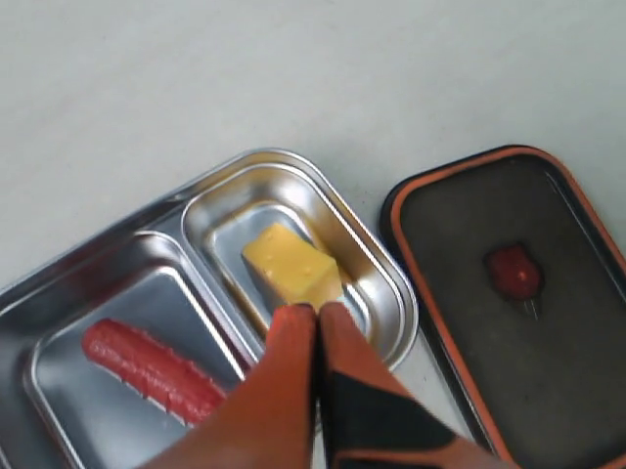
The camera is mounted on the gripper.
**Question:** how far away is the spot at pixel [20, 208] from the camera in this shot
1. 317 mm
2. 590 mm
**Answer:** 1.

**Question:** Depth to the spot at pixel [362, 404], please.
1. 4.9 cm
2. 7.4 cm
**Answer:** 2.

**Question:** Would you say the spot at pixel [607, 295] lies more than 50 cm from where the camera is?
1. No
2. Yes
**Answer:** 1.

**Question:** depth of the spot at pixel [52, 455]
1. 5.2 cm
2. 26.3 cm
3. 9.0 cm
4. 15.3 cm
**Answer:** 2.

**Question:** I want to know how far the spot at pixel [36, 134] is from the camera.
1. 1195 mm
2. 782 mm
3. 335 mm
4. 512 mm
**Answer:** 3.

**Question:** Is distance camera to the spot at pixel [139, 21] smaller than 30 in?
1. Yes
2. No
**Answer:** 1.

